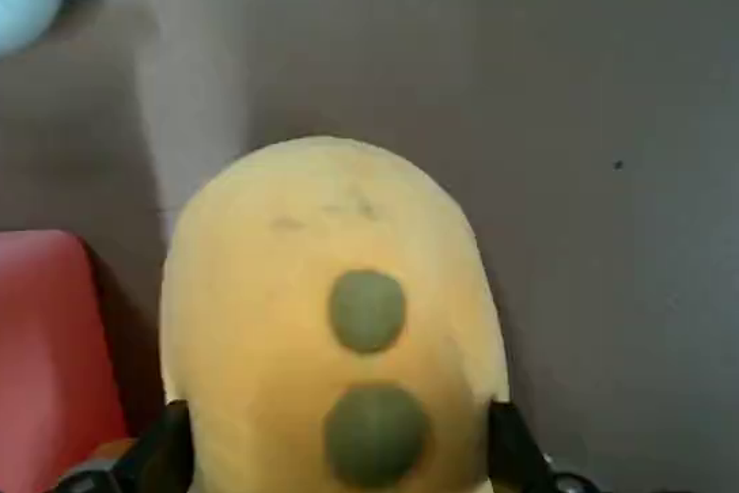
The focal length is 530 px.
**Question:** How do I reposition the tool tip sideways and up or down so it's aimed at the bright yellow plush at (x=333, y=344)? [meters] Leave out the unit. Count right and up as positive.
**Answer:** -0.002, 0.030

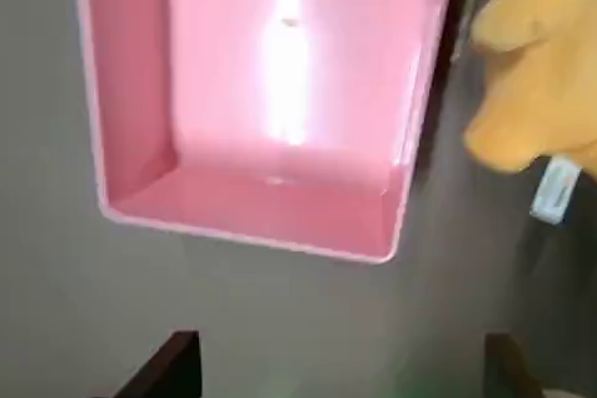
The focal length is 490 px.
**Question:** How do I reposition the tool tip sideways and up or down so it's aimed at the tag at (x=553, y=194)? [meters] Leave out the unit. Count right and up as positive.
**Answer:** 0.133, 0.019

